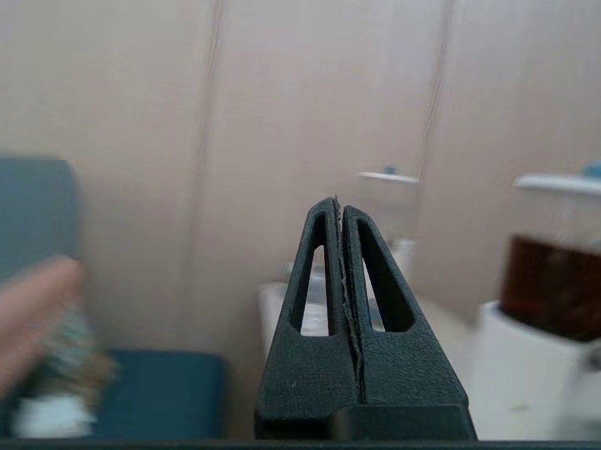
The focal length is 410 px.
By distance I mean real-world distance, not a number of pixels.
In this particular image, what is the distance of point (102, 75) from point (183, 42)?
0.28 m

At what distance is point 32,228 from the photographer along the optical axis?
1060mm

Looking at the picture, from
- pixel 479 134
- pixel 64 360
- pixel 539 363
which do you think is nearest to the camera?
pixel 539 363

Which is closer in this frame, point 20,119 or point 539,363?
point 539,363

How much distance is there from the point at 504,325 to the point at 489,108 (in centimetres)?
123.5

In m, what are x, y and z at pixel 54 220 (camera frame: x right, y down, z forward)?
(-0.713, -0.012, 1.178)

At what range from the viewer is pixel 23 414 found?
101.8cm

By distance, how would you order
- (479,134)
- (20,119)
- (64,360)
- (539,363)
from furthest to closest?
(479,134) > (20,119) > (64,360) > (539,363)

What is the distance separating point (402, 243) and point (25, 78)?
1287 millimetres

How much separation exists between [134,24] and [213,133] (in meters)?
0.41

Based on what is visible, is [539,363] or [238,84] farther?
[238,84]

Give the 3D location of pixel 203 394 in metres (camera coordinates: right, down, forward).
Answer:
(-0.306, 0.537, 1.284)

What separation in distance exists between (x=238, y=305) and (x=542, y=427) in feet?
3.87

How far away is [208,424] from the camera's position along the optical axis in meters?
1.13

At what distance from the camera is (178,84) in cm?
136.3

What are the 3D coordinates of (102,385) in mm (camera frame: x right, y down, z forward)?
(-562, 456, 1145)

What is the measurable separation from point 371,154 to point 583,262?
1064mm

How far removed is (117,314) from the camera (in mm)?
1489

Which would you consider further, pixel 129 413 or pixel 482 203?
pixel 482 203

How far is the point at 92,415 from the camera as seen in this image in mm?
1080

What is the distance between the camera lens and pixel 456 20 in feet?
4.85

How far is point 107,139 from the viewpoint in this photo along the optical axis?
53.41 inches

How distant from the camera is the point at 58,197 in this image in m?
1.20
